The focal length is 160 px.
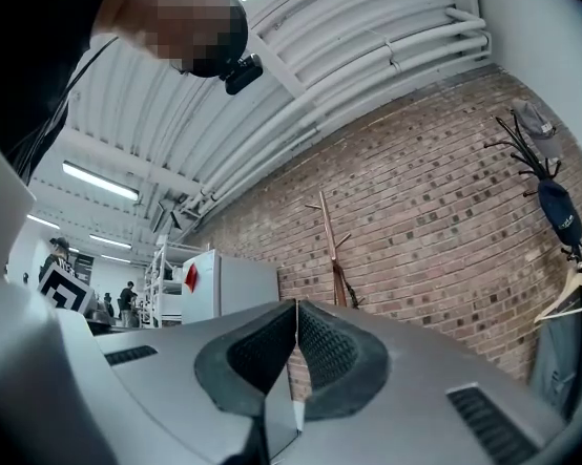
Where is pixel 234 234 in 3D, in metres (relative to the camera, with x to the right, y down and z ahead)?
(-0.678, 0.031, 1.862)

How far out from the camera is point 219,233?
2157 mm

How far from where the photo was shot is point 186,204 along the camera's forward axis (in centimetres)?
218.4

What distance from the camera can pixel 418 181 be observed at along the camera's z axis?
0.770m

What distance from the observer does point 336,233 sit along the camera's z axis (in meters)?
1.052

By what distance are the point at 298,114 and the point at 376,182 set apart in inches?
38.32

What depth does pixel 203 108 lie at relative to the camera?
1224 millimetres

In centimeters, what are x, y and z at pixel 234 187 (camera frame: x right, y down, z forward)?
(-67.3, -53.1, 178.3)

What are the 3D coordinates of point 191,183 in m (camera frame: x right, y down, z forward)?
(-1.479, -0.709, 2.066)

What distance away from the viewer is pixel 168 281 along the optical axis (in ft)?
5.136

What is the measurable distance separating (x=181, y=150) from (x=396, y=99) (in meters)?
2.431

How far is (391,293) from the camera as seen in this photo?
759 millimetres

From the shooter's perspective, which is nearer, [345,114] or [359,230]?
[359,230]

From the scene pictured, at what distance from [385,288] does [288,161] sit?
1.453 metres

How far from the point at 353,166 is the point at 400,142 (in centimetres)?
39.2

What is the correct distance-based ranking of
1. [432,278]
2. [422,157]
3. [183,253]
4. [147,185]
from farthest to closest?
[147,185] → [183,253] → [422,157] → [432,278]

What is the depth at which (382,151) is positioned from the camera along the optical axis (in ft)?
3.126

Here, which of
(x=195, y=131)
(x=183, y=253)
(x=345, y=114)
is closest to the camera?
(x=345, y=114)

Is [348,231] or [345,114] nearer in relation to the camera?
[348,231]

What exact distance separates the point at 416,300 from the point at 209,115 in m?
2.278

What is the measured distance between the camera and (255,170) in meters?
1.596

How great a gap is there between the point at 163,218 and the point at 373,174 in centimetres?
329.6

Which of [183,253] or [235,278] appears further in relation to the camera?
[183,253]
